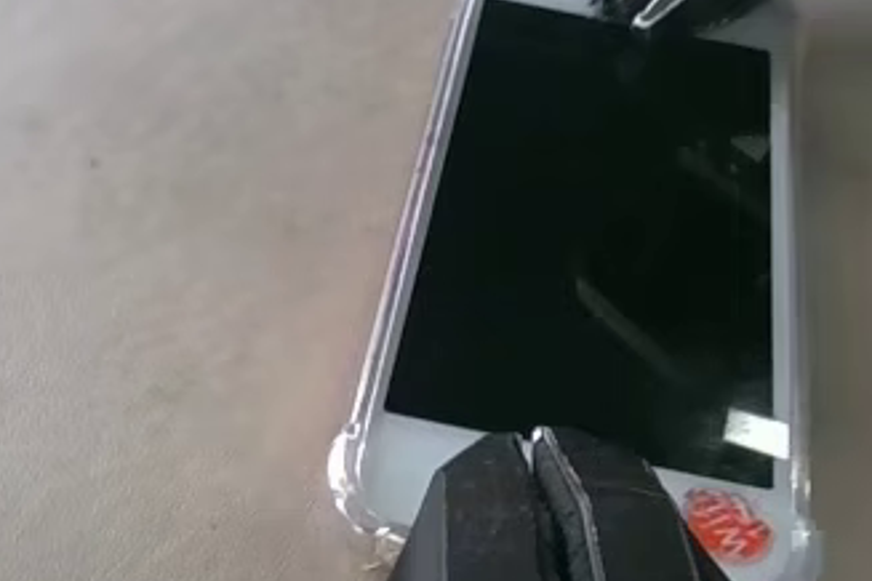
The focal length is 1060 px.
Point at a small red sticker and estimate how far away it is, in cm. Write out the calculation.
Location: (729, 526)
Edge pixels: (692, 491), (759, 559)
Span in the image = √((759 - 692)² + (559 - 491)²) = 95 px
Real span ≈ 1.2 cm
Depth = focal length × real span / span in the image = 1060 × 1.2 / 95 = 13.4 cm
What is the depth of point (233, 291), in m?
0.155
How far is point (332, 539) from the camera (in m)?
0.134
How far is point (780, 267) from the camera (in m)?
0.154
